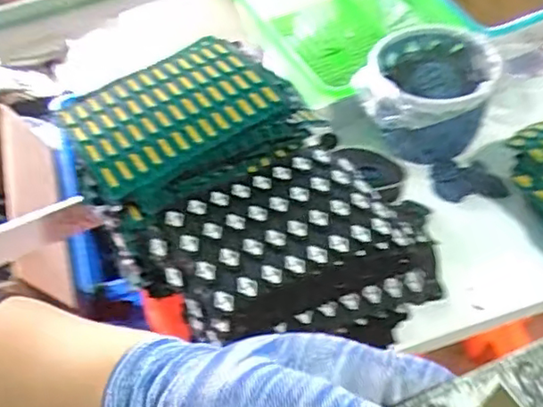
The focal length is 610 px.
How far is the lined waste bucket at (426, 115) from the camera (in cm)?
83.5
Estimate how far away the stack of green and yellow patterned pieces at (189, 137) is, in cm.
63.0
